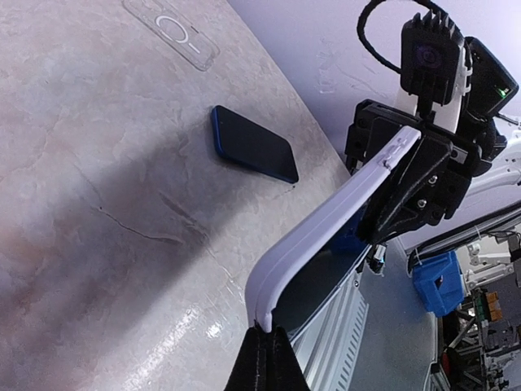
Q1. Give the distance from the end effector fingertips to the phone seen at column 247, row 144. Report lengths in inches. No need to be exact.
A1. 10 in

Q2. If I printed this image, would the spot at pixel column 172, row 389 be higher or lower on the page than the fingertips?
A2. lower

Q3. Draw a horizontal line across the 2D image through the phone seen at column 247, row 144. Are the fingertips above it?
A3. no

